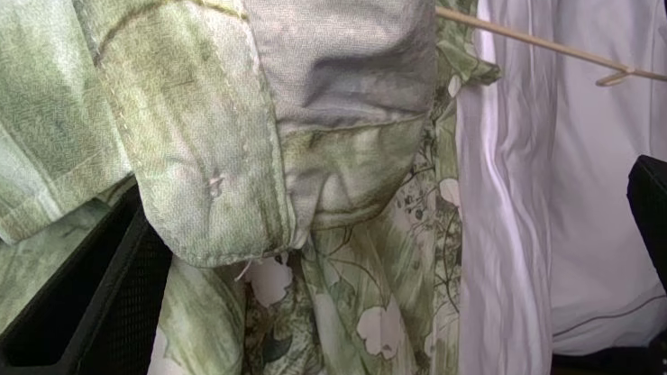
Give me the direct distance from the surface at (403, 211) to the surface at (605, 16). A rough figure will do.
Estimated: 37 inches.
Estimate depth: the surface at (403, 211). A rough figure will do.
Depth: 17 inches.
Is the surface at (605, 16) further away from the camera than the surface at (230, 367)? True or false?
True
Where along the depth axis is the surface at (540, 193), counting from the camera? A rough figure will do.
Approximately 26 inches.
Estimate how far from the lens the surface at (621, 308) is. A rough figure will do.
About 46 inches from the camera.
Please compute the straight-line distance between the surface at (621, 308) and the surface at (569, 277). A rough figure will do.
About 5 inches apart.
